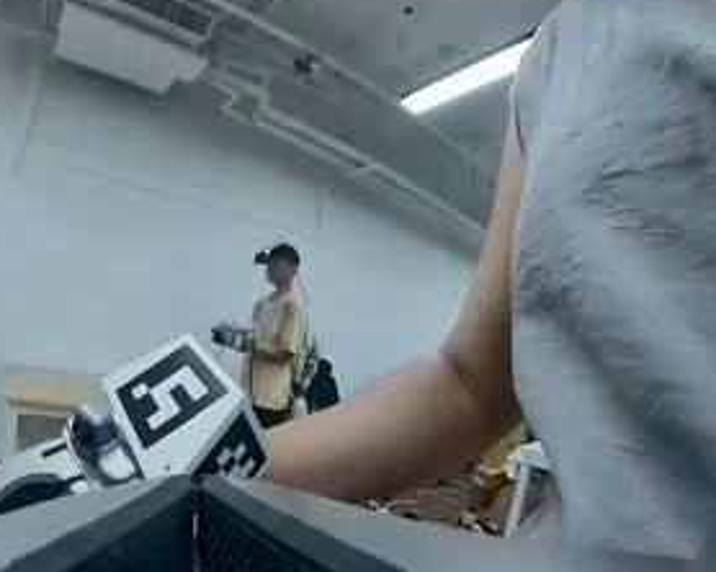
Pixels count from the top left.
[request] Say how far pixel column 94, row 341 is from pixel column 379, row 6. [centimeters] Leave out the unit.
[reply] 322
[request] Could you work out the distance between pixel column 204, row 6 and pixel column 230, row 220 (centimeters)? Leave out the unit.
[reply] 159
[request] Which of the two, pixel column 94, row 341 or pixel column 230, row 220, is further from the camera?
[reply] pixel column 230, row 220
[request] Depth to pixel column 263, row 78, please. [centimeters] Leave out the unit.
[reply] 265
